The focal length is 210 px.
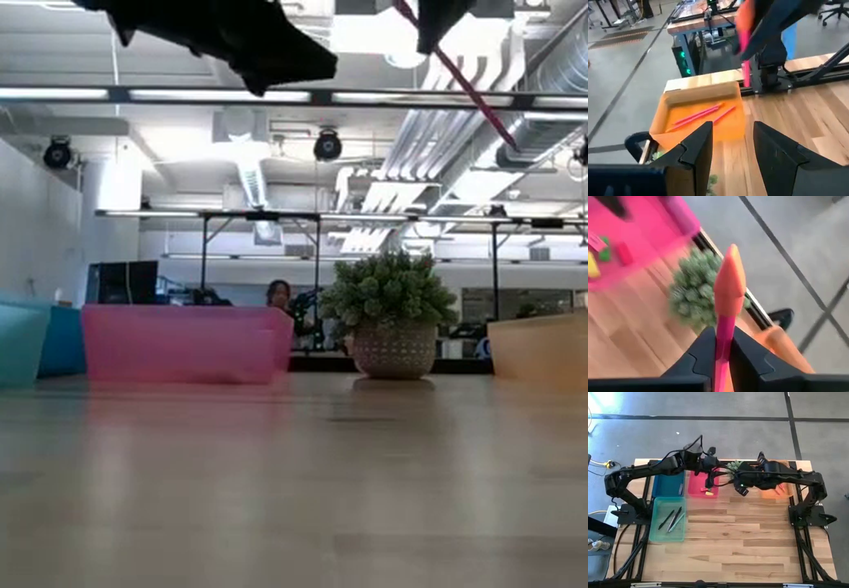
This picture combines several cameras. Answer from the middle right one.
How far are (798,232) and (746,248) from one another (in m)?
0.76

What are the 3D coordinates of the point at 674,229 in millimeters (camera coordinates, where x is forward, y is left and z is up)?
(476, 102, 151)

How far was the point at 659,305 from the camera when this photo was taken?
41.4 cm

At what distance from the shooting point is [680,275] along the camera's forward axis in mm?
341

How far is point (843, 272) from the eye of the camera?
2385mm

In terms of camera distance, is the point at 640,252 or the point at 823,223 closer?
the point at 640,252

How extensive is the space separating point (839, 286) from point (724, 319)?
2542 millimetres

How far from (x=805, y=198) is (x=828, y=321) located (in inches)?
55.41

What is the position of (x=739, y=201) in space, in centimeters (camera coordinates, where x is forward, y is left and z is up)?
(191.1, -18.6, 84.6)

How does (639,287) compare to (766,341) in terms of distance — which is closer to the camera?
(639,287)

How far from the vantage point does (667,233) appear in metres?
0.47

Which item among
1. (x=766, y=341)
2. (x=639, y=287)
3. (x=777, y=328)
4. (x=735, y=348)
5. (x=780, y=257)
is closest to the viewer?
(x=735, y=348)

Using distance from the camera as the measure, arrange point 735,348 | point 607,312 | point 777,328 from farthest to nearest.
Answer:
point 777,328
point 607,312
point 735,348

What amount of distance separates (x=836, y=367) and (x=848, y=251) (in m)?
1.43

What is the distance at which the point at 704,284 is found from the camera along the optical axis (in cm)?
33.6

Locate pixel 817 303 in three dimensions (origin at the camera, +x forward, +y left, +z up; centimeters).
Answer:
(202.8, -94.8, -9.0)

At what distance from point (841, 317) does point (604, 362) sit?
2.32 meters

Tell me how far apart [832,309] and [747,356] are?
234.3cm

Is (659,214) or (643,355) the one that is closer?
(643,355)

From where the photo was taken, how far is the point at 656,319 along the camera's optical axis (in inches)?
15.85

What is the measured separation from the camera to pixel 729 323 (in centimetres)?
8.6

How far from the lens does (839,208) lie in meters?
2.72

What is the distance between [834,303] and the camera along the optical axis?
84.94 inches
